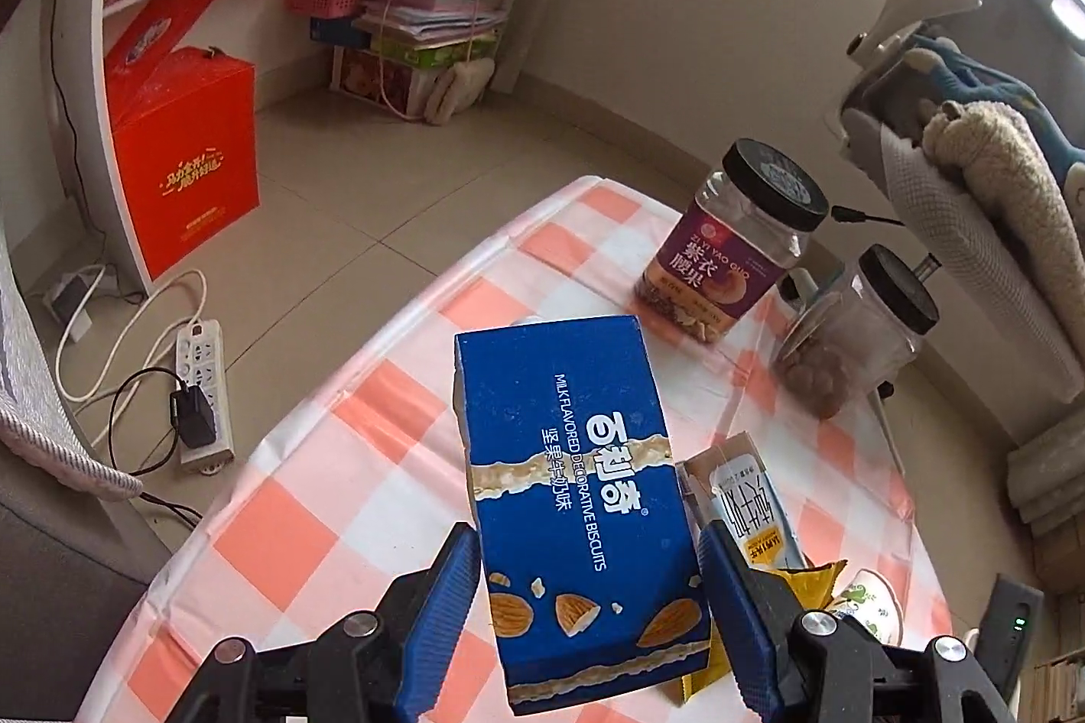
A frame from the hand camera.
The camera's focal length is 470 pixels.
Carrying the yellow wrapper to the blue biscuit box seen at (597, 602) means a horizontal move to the left in the frame.
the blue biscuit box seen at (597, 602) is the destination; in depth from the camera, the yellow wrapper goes closer
